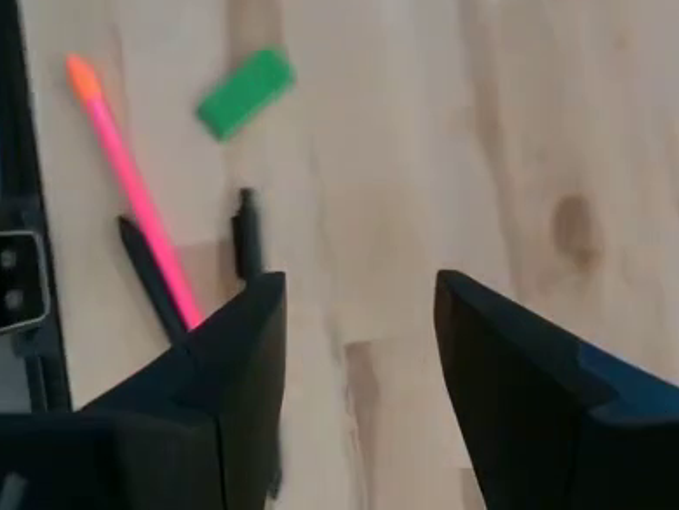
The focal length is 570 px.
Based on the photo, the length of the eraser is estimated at 5.2 centimetres.
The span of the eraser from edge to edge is 2.4 centimetres.
